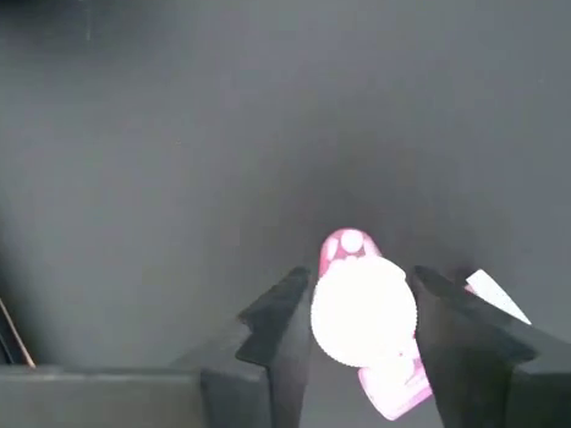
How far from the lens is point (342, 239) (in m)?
0.145

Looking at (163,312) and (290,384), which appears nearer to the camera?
(290,384)

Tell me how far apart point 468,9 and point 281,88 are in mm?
75

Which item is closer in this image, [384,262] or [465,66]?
[384,262]

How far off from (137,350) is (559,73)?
7.90 inches

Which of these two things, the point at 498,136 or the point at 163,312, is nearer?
the point at 498,136

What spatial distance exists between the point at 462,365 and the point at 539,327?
0.366 ft

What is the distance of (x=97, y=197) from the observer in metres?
0.164

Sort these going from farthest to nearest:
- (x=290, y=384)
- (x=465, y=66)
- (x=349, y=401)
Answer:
(x=349, y=401), (x=465, y=66), (x=290, y=384)

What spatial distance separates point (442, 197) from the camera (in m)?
0.150

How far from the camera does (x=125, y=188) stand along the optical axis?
0.531ft

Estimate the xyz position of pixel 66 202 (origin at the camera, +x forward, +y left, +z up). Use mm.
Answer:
(165, 87, 5)

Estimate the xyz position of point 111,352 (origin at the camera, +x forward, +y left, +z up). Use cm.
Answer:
(17.2, 7.3, -5.8)

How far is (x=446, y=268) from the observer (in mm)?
154

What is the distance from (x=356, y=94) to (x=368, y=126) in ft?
0.042

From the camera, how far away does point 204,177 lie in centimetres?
15.8

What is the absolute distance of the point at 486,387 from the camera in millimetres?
62

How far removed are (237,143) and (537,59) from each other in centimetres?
11.8

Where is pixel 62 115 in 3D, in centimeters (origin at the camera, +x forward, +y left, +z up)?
(16.0, 8.5, 3.8)

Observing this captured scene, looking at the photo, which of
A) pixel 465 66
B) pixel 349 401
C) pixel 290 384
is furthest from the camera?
pixel 349 401

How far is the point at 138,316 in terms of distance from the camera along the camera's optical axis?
16.9 cm

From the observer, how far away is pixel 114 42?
154 mm

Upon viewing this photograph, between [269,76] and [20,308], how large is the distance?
0.140 m
